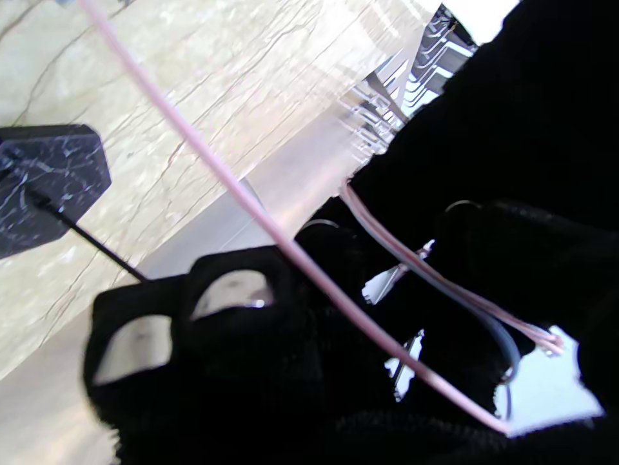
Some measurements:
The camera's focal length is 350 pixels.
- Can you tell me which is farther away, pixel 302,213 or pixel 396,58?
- Probably pixel 396,58.
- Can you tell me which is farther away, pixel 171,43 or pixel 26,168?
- Probably pixel 171,43.
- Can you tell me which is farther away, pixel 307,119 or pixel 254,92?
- Probably pixel 307,119.
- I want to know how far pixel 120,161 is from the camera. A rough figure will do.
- 27 centimetres.
